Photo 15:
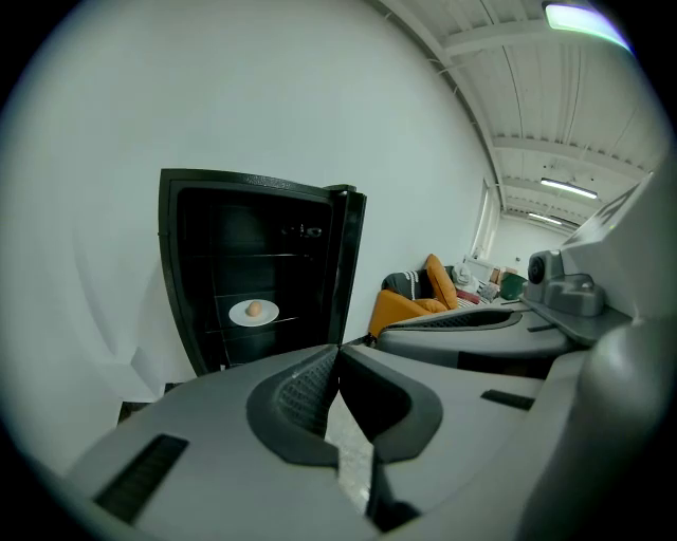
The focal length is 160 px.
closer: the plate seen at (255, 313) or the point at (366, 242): the plate seen at (255, 313)
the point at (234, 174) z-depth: 23.4 centimeters
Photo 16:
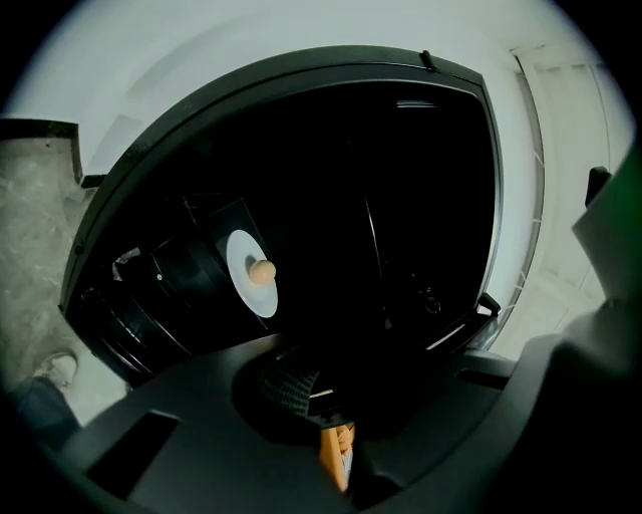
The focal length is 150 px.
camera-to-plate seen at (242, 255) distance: 22.7 centimeters
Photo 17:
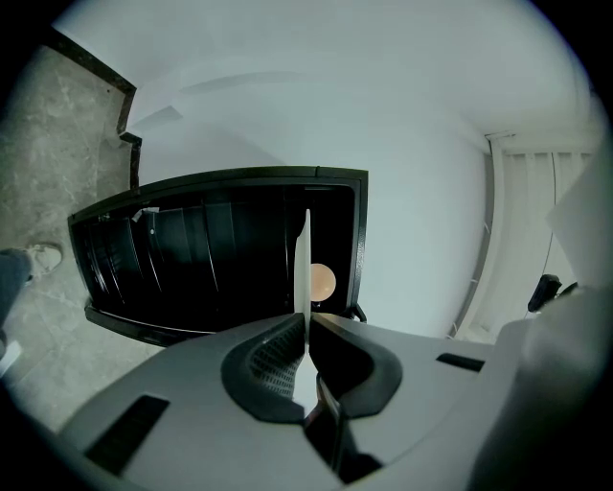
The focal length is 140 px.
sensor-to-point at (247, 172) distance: 24.3 centimeters
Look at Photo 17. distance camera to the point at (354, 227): 29.9 centimeters
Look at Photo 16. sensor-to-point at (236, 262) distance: 20.2 centimeters
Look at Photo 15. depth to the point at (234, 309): 46.2 centimeters
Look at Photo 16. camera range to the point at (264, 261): 24.1 centimeters
